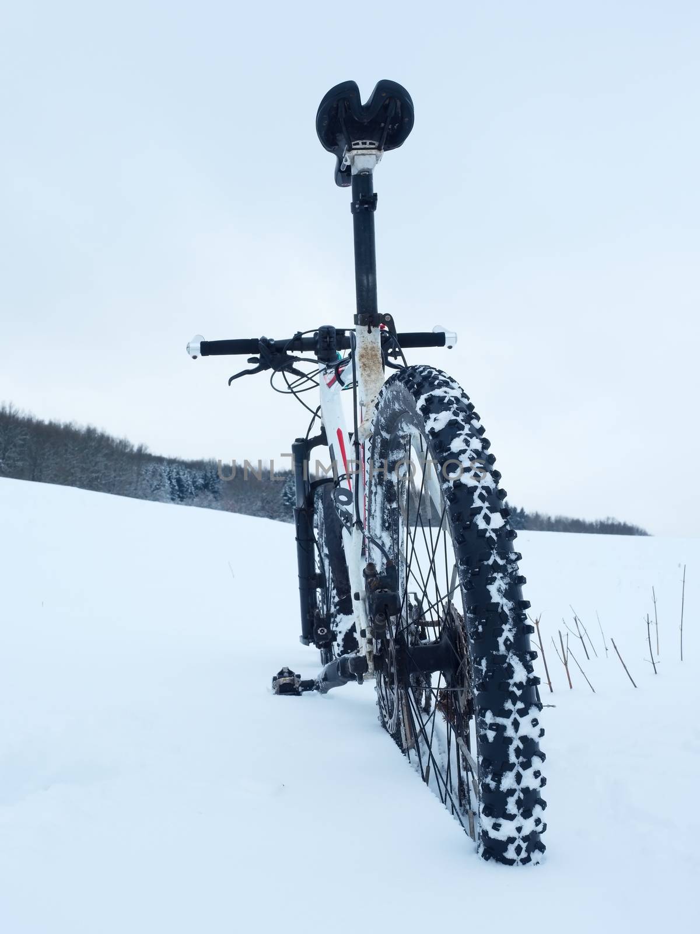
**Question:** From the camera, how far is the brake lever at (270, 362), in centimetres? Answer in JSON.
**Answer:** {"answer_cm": 168.5}

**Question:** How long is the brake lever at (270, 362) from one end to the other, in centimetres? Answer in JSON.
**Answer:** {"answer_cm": 14.1}

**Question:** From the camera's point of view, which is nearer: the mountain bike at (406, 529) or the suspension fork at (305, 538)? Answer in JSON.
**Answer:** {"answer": "mountain bike"}

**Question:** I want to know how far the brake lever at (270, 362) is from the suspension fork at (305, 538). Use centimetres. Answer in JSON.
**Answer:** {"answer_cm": 45.7}

